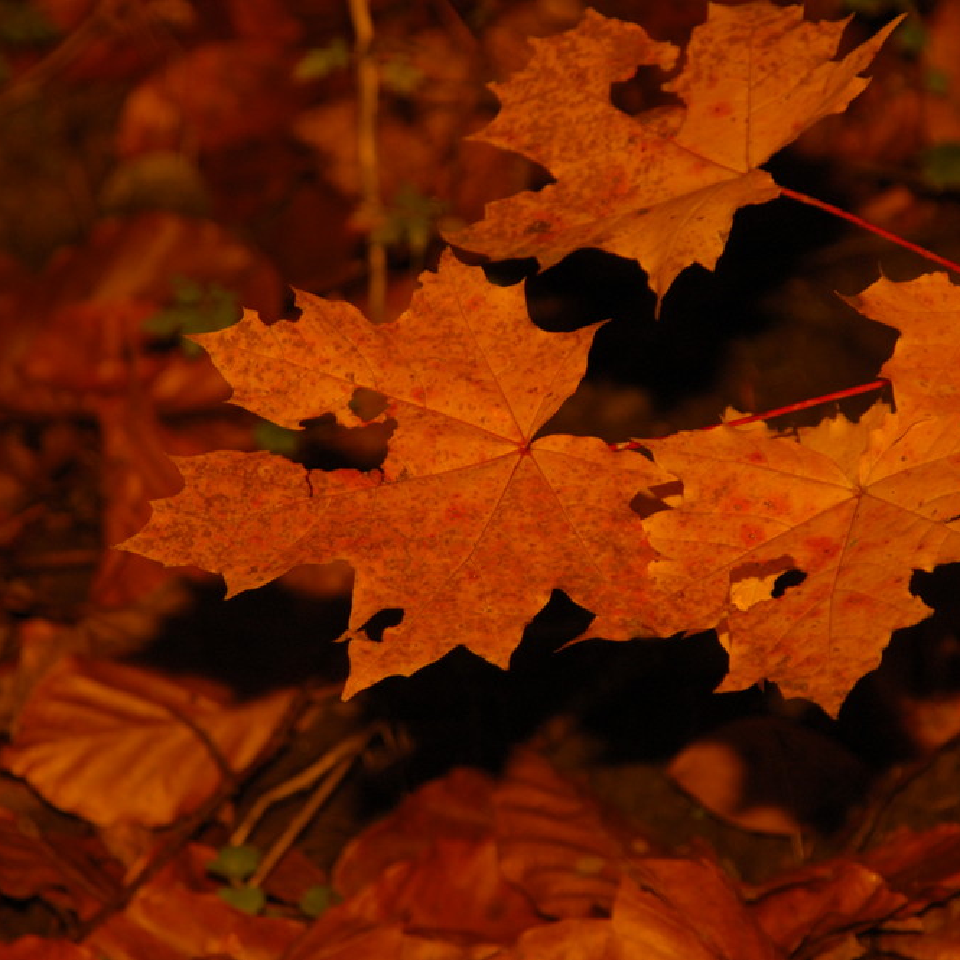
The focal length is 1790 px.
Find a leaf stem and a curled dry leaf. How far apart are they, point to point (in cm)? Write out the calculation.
Leaf stem: pixel (778, 410), depth ≈ 29.5 cm
Curled dry leaf: pixel (133, 741), depth ≈ 37.0 cm
Gap in the image plane ≈ 13.5 cm
Depth gap = 37.0 − 29.5 = 7.5 cm
Straight-line distance = √(gap in the image plane² + depth gap²) = √(13.5² + 7.5²) = 15.4 cm
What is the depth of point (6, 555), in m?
0.416
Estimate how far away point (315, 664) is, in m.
0.380
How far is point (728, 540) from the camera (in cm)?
28.6
